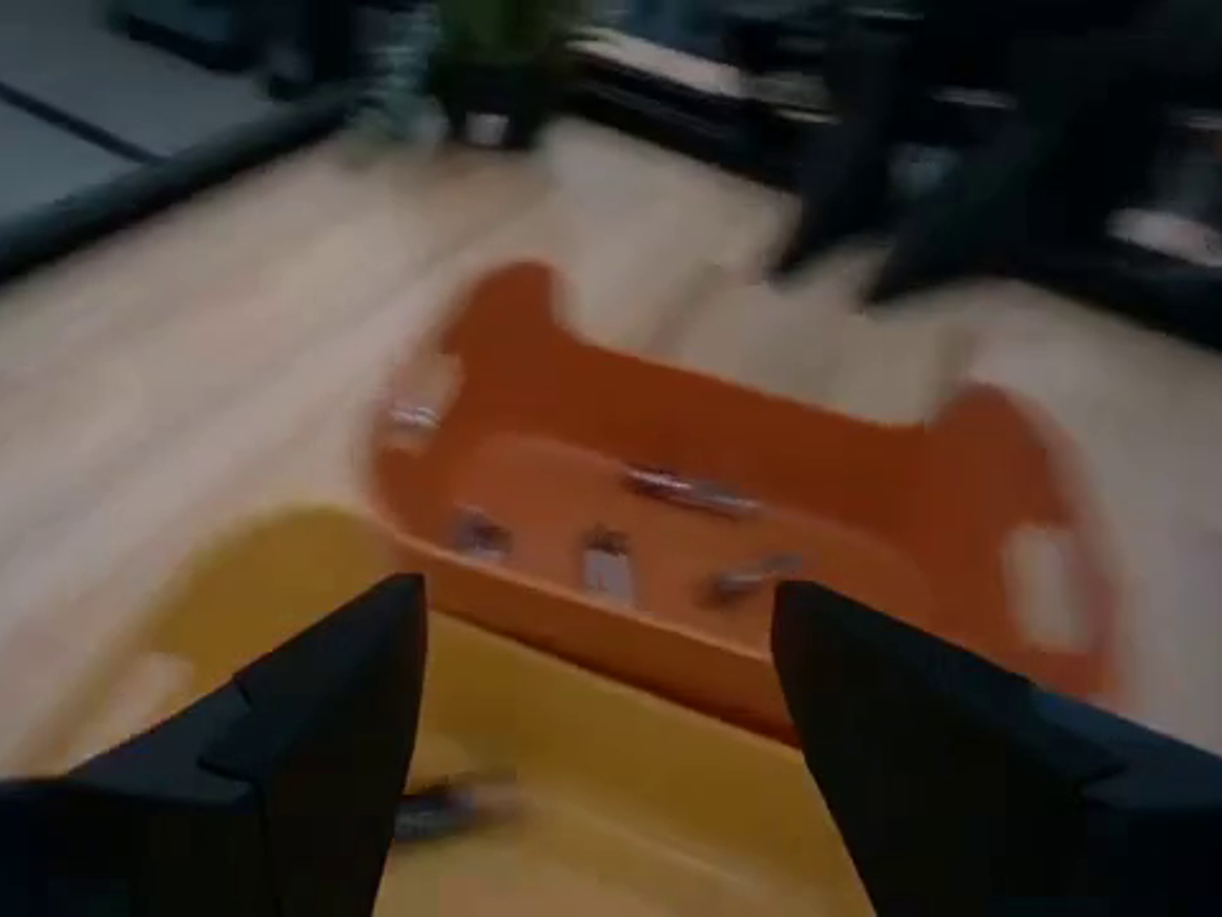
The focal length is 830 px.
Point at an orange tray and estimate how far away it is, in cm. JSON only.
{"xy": [905, 508], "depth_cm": 30.8}
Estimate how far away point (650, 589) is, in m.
0.30
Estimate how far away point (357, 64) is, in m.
0.55
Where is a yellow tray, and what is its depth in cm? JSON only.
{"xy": [673, 824], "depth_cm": 23.3}
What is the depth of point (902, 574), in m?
0.31
